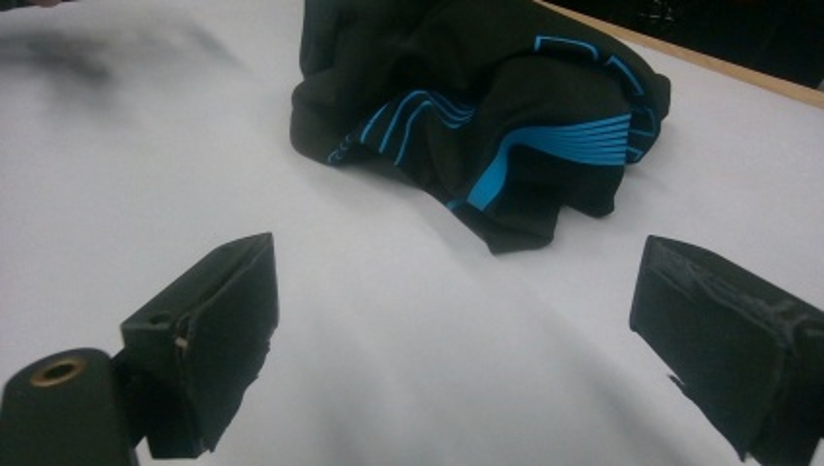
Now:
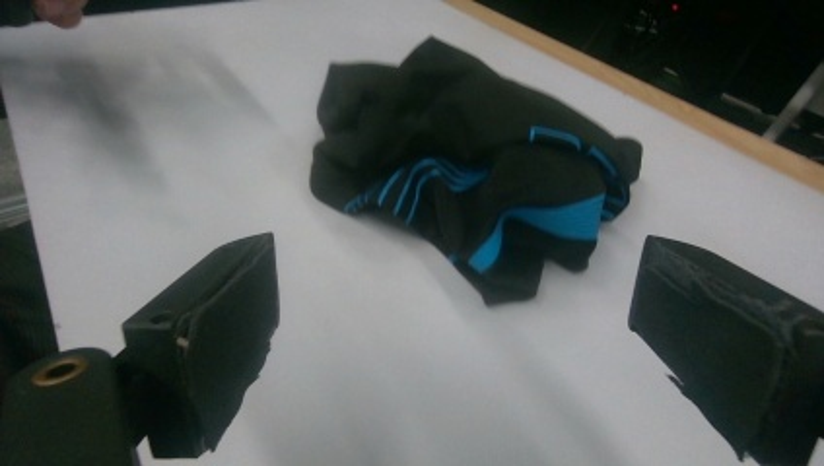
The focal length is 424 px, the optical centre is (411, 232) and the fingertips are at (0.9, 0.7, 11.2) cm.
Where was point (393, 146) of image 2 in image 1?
[377, 74]
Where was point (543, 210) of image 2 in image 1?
[553, 130]
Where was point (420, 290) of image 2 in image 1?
[413, 239]
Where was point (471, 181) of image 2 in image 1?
[469, 116]
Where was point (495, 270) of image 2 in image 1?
[499, 205]
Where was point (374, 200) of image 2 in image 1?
[357, 138]
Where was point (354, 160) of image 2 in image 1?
[332, 95]
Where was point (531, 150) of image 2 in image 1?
[537, 62]
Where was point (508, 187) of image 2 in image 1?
[510, 103]
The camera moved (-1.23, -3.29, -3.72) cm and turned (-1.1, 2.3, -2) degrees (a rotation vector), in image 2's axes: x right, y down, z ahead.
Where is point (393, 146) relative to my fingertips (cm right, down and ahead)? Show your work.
In image 1: (377, 74)
Lens distortion: small
Without the rotation = (377, 74) rotated by (1.1, -2.3, 2) degrees = (365, 63)
Shift in y = 63 - 146 = -83 px
Pixels from centre = 63 - 232 = -169 px
Depth = (focal length * move down - pixels from centre * move ahead) / shift = (424 * (-3.29) - (-169) * (-3.72)) / (-83) = (-1394.96 - 628.68) / (-83) = -2023.64 / (-83) = 24.4 cm
Right of the camera = (x - centre x) * depth / focal length = (393 - 411) * 24.4 / 424 = -1.0 cm
Down from the camera = (y - centre y) * depth / focal length = (146 - 232) * 24.4 / 424 = -4.9 cm
Offset = (right, down, depth) - fingertips = (-1.0, -4.9, 24.4) - (0.9, 0.7, 11.2) = (-1.9, -5.6, 13.2) cm
Between the fingers? no
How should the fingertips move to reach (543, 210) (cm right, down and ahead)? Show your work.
In image 1: (553, 130)
Lens distortion: small
Without the rotation = (553, 130) rotated by (1.1, -2.3, 2) degrees = (538, 127)
Shift in y = 127 - 210 = -83 px
Pixels from centre = 127 - 232 = -105 px
Depth = (focal length * move down - pixels from centre * move ahead) / shift = (424 * (-3.29) - (-105) * (-3.72)) / (-83) = (-1394.96 - 390.6) / (-83) = -1785.56 / (-83) = 21.5 cm
Right of the camera = (x - centre x) * depth / focal length = (543 - 411) * 21.5 / 424 = 6.7 cm
Down from the camera = (y - centre y) * depth / focal length = (210 - 232) * 21.5 / 424 = -1.1 cm
Offset = (right, down, depth) - fingertips = (6.7, -1.1, 21.5) - (0.9, 0.7, 11.2) = (5.8, -1.8, 10.3) cm
Between the fingers? no
